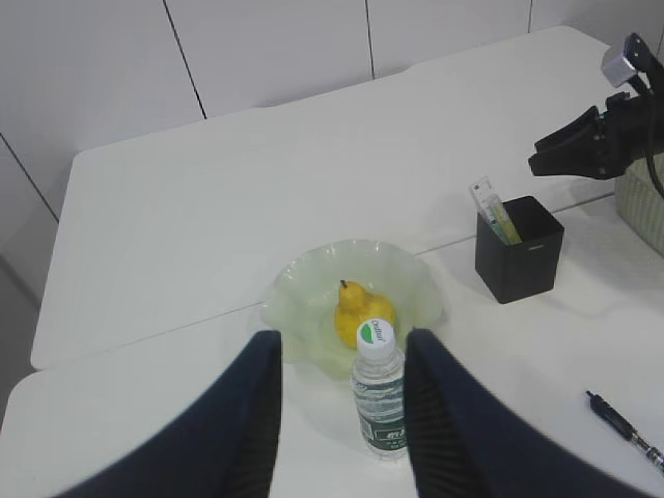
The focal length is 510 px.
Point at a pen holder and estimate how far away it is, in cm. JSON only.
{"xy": [520, 270], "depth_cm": 61.1}
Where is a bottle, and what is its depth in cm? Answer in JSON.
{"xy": [377, 379], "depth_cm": 43.9}
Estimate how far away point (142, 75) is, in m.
1.068
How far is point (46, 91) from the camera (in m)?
1.039
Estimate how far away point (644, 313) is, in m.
0.608
